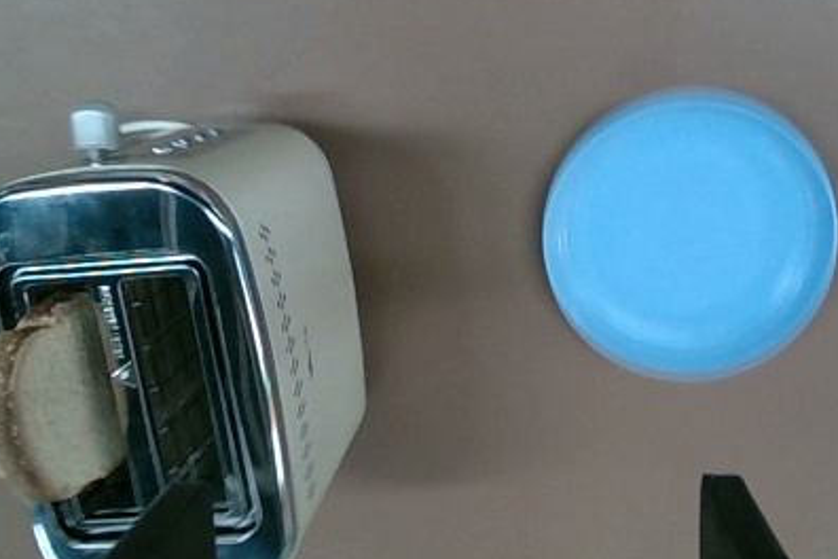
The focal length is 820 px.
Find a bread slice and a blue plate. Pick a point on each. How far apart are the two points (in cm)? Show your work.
Bread slice: at (53, 433), depth ≈ 41.3 cm
Blue plate: at (688, 238), depth ≈ 57.4 cm
Difference across the image ≈ 36.6 cm
Depth difference = 57.4 - 41.3 = 16.1 cm
Straight-line distance = √(difference across the image² + depth difference²) = √(36.6² + 16.1²) = 40.0 cm
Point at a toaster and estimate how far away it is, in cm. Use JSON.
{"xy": [204, 242], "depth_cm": 41.1}
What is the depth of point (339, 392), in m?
0.54
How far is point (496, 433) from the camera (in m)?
0.63
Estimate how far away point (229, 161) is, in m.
0.46
